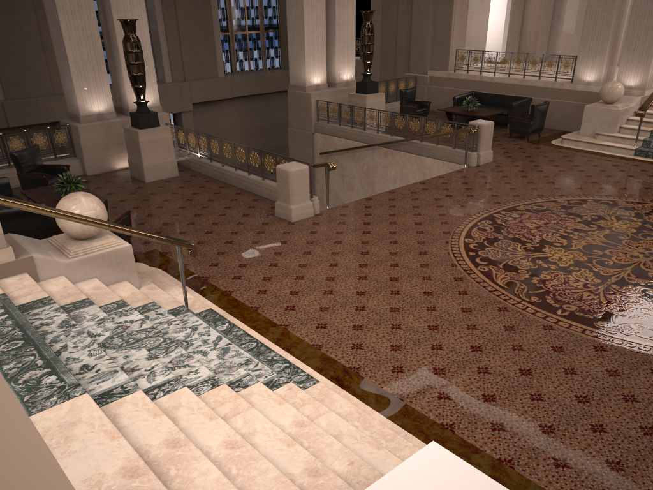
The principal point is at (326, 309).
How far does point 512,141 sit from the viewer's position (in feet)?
43.9

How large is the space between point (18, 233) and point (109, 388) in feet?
16.8

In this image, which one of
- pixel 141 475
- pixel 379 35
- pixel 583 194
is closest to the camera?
pixel 141 475

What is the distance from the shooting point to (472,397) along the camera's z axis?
4.82 m

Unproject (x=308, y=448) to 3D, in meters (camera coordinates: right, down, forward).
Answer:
(-0.12, 0.91, 3.67)

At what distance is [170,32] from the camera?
18289mm

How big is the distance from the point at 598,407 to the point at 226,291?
163 inches

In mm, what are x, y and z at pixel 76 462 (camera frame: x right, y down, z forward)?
(-1275, 779, 2868)

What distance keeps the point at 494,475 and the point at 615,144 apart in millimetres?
10792

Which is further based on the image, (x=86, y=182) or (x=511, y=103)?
(x=511, y=103)

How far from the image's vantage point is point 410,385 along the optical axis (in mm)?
5002

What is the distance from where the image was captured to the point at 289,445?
3.51 metres

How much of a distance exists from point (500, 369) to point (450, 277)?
1.95 m

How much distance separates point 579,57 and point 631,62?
1.24 m

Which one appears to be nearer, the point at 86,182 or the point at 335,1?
the point at 86,182

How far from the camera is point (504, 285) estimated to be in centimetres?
671

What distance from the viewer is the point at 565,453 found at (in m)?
4.22

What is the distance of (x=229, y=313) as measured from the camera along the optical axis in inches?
244

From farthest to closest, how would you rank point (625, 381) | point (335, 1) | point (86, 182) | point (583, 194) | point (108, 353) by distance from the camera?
point (335, 1)
point (86, 182)
point (583, 194)
point (625, 381)
point (108, 353)

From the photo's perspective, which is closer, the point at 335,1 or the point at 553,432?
the point at 553,432

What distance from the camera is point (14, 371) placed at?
3.60 metres

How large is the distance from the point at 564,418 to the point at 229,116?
19226mm

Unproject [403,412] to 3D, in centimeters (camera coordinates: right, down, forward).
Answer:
(64, 85, 467)
